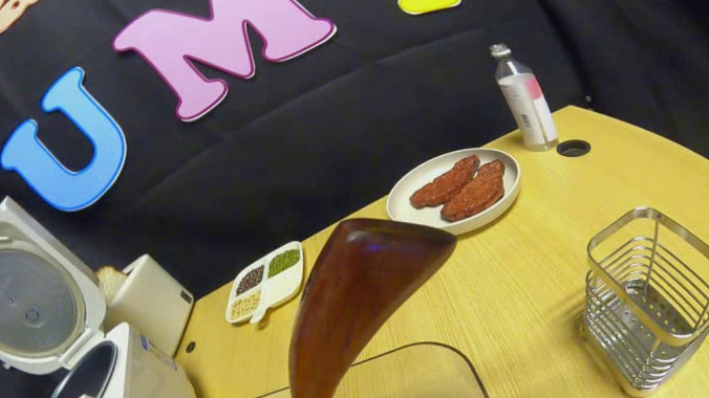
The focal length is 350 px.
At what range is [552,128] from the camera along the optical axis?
449 mm

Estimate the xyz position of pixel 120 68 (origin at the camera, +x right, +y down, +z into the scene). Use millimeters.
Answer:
(-440, -336, 511)

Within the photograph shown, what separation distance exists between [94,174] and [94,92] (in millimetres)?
210

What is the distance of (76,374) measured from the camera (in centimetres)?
26.7

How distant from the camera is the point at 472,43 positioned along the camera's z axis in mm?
625

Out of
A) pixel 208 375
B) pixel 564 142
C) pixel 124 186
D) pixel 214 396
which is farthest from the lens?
pixel 124 186

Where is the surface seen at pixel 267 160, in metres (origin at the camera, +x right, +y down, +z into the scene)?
(-0.167, -0.090, 0.650)

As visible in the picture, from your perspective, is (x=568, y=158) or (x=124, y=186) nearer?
(x=568, y=158)

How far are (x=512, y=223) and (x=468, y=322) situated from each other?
0.529 feet

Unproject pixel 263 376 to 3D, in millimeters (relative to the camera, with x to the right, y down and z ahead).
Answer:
(-108, 246, 348)

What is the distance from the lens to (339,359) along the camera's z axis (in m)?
0.094

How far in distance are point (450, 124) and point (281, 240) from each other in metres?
0.466

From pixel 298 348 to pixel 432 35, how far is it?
2.318 ft

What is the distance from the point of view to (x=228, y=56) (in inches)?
21.95

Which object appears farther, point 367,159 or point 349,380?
point 367,159

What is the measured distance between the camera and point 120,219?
0.622m

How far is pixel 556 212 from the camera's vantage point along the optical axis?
360 mm

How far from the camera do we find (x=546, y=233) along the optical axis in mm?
342

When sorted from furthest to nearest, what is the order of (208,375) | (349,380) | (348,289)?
(208,375)
(349,380)
(348,289)

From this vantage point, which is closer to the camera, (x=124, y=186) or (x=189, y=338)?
(x=189, y=338)

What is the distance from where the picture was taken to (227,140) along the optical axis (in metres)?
0.618

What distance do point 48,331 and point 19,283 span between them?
0.099 m

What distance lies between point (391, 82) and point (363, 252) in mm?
617
